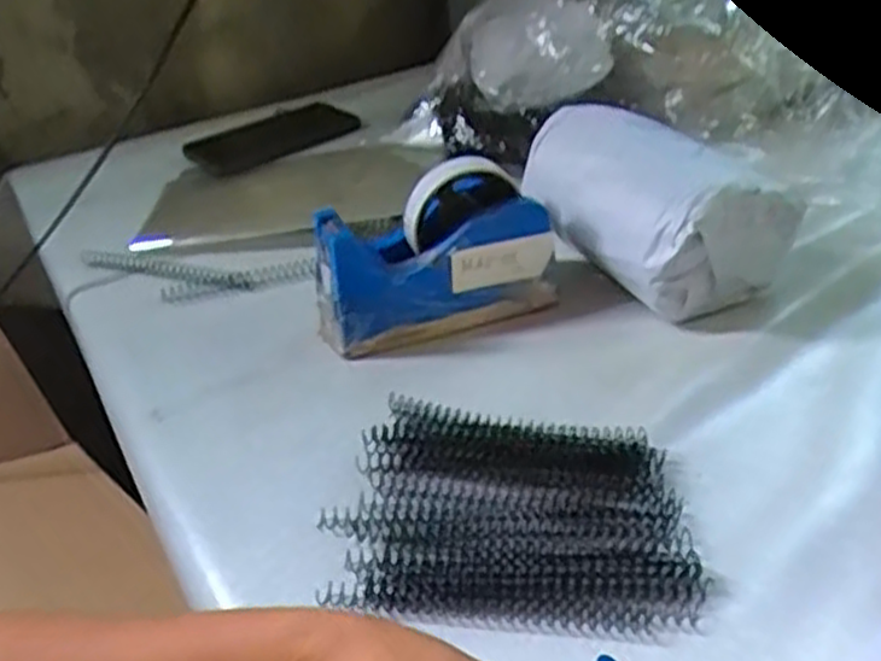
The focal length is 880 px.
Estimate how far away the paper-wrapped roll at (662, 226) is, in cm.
62.4
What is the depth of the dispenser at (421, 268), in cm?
58.7
